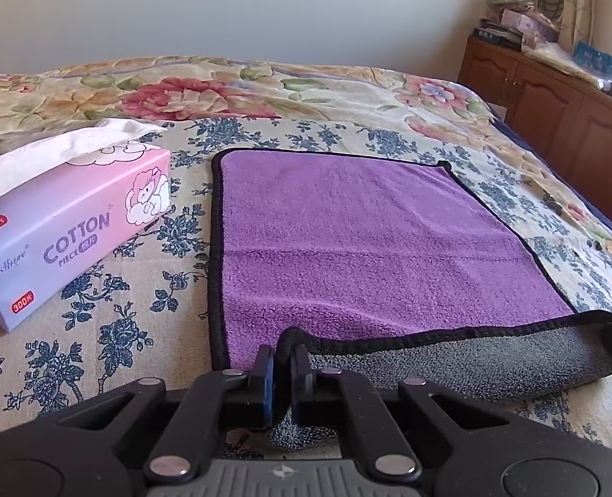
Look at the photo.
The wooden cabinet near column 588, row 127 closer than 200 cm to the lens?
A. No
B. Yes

B. Yes

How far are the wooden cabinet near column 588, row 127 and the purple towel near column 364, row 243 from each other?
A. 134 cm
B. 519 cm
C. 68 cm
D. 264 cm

A. 134 cm

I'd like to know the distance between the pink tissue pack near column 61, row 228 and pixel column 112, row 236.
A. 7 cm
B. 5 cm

B. 5 cm

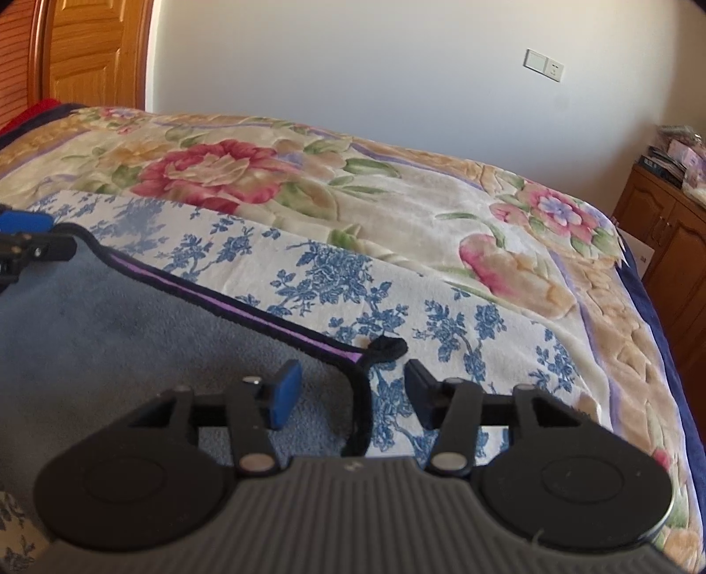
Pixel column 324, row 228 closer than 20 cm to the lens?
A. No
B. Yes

A. No

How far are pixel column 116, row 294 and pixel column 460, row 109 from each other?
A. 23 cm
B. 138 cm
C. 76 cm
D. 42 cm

B. 138 cm

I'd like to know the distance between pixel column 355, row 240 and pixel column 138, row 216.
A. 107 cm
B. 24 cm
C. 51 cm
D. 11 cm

B. 24 cm

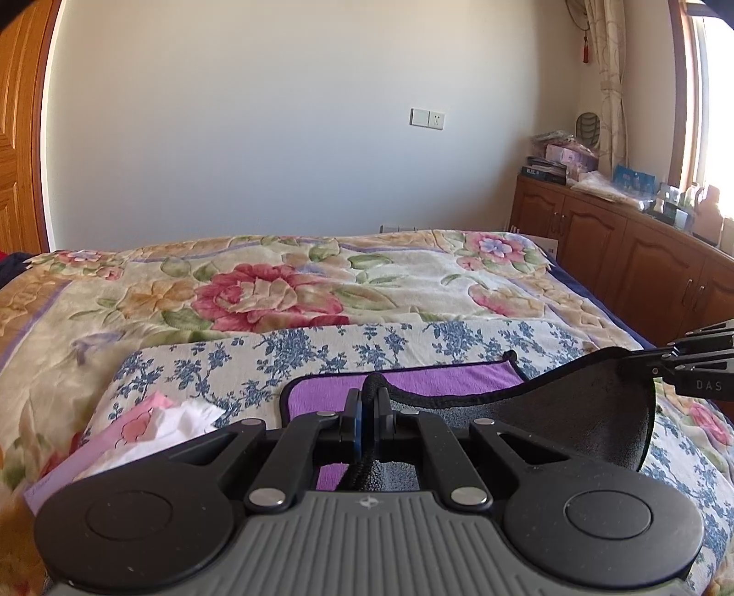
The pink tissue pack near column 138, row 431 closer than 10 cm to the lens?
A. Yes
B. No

B. No

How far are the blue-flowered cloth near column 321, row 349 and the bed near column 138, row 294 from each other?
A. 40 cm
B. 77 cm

A. 40 cm

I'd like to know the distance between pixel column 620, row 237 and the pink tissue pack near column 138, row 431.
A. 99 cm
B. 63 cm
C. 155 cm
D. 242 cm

C. 155 cm

